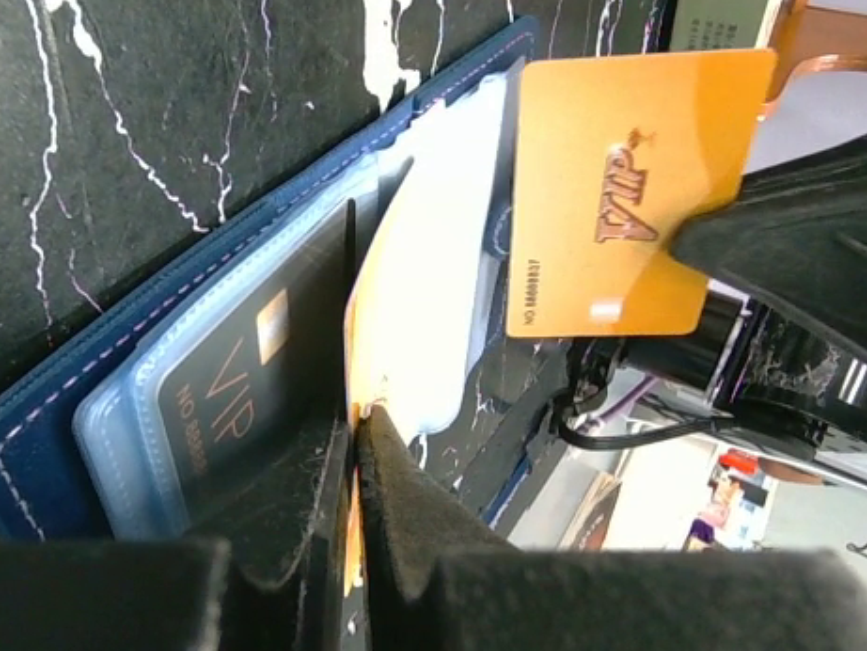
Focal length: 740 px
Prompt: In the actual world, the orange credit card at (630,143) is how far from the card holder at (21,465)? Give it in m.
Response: ~0.146 meters

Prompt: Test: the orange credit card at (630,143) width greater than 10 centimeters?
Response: No

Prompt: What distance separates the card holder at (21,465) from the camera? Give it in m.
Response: About 0.086 meters from the camera.

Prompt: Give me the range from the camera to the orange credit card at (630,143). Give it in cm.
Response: It's about 17.1 centimeters away.

